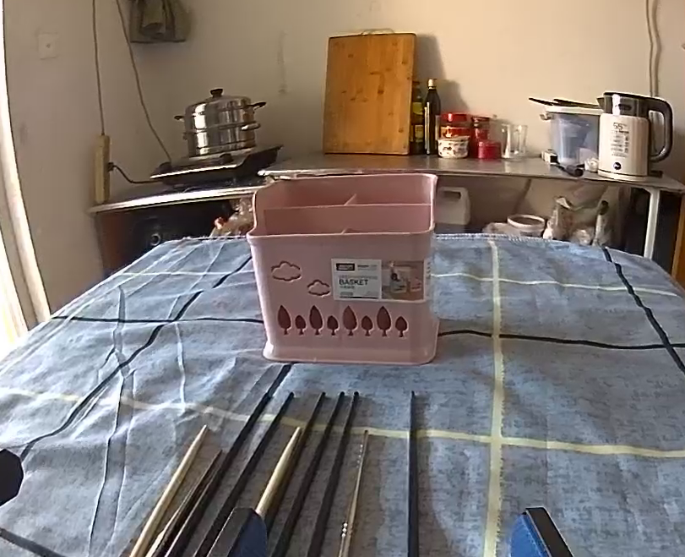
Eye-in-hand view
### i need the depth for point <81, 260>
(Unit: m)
1.624

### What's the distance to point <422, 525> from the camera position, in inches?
9.7

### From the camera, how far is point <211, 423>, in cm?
35.3

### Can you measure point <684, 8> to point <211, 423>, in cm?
194.1

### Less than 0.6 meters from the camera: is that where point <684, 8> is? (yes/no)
no

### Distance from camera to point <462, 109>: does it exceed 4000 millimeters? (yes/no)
no

